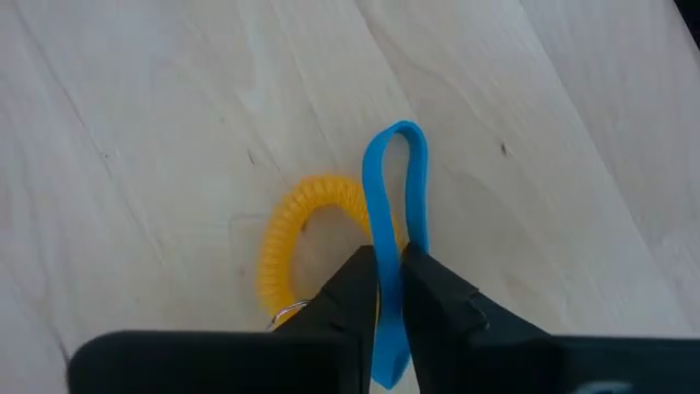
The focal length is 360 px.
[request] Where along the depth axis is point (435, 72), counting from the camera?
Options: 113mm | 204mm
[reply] 113mm
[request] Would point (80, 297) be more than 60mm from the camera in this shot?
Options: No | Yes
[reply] Yes
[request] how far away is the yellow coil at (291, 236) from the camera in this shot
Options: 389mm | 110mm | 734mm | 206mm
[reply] 110mm
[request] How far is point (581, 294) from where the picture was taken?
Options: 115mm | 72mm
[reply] 115mm
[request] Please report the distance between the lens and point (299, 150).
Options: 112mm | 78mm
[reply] 112mm
